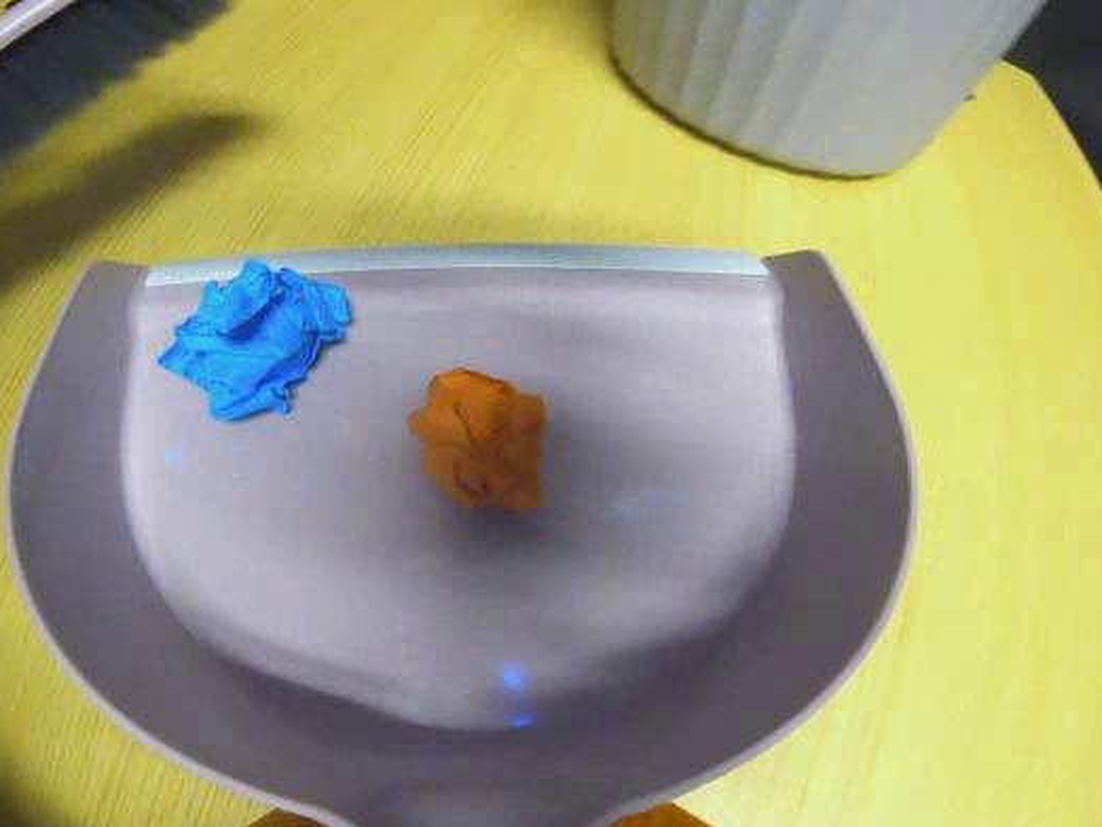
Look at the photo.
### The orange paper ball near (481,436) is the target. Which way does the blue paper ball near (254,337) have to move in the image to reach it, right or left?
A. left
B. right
B

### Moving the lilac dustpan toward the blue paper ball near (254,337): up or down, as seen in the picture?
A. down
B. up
B

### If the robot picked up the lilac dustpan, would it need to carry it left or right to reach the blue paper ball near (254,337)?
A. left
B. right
A

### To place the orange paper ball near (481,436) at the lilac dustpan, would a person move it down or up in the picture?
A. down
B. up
A

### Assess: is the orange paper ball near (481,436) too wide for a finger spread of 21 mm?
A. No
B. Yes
B

